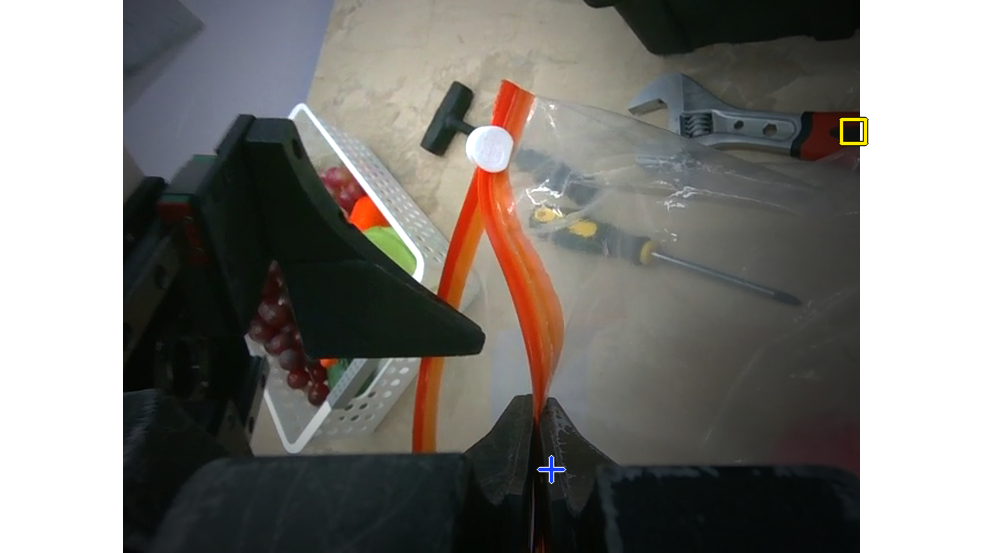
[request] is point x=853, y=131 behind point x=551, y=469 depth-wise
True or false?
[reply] True.
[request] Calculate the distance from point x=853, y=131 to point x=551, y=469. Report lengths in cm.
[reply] About 29.6 cm.
